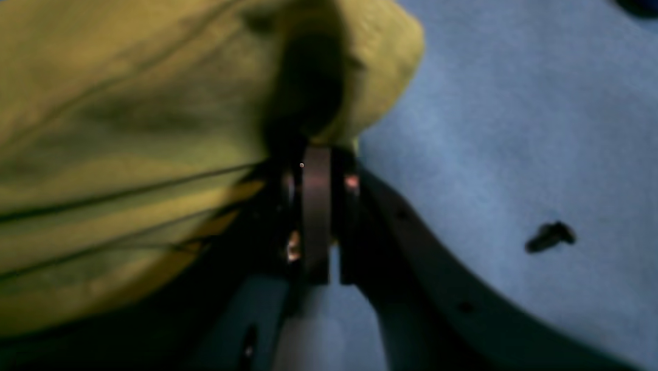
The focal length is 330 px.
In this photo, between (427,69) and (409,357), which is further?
(427,69)

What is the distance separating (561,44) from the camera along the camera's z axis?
0.123 meters

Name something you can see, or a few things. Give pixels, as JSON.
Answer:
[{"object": "cloth", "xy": [328, 83]}]

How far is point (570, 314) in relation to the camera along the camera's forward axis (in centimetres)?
12.5

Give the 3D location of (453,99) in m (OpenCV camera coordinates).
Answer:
(0.045, -0.031, 0.119)

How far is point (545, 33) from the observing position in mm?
122

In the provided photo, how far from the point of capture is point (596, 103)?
0.410ft

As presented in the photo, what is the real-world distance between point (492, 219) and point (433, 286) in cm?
7.3

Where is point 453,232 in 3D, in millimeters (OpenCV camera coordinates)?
(44, 17, 119)

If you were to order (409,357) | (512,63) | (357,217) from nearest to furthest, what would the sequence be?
(409,357) → (357,217) → (512,63)

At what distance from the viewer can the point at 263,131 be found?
0.351ft

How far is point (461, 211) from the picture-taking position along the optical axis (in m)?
0.119

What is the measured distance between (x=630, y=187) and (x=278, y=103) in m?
0.136

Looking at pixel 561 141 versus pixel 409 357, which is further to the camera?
pixel 561 141

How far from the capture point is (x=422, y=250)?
0.070 meters

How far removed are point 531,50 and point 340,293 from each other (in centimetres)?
11.2

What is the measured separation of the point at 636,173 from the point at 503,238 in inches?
2.37

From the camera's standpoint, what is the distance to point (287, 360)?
0.112m
